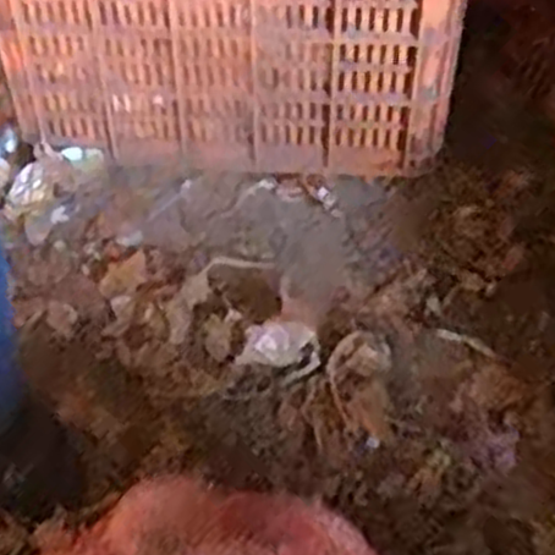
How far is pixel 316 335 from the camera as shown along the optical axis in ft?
2.92

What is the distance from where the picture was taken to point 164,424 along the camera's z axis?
84.3 centimetres

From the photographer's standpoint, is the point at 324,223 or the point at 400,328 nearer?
the point at 400,328

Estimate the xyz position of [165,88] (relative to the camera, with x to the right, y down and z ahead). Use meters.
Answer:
(-0.118, -0.201, 0.964)

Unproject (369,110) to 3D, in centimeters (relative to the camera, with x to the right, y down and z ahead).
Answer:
(9.4, -17.3, 95.6)

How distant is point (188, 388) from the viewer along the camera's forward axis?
2.822 ft

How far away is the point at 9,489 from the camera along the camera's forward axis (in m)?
0.76

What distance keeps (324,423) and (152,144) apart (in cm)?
37.4

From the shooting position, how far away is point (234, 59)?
3.045 feet

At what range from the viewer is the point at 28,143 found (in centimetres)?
99.8

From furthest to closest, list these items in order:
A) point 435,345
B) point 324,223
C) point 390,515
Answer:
point 324,223
point 435,345
point 390,515

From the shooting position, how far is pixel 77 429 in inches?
32.62

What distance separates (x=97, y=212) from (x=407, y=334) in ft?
1.18

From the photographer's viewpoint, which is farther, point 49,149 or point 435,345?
point 49,149

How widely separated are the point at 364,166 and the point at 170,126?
0.22 m

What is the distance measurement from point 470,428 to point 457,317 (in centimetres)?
10.9

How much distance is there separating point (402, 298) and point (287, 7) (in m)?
0.30

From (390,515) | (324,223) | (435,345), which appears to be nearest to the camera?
(390,515)

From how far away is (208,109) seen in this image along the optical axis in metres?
0.98

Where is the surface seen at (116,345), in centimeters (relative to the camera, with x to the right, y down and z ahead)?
(-15.3, 6.3, 88.5)

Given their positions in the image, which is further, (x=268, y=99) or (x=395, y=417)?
(x=268, y=99)

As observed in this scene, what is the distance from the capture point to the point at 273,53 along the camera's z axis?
36.06 inches

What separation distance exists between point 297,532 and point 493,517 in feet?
0.78
